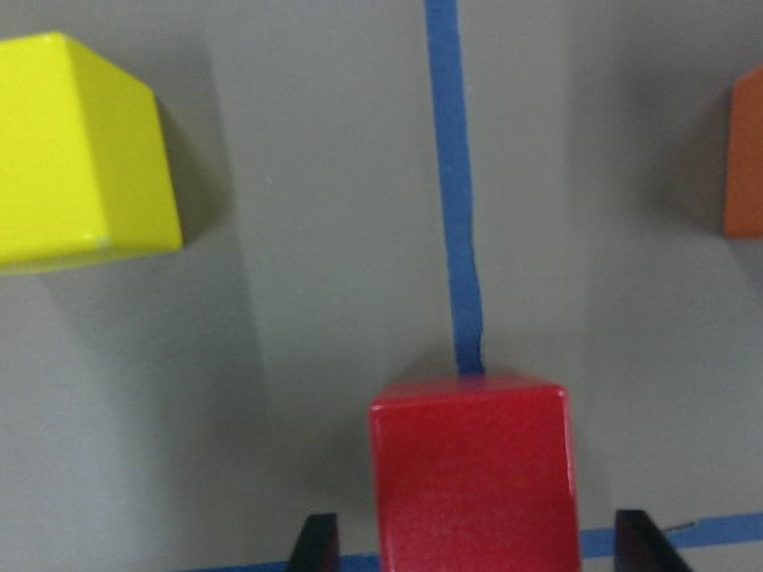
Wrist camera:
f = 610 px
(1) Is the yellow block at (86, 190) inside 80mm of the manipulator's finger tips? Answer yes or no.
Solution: No
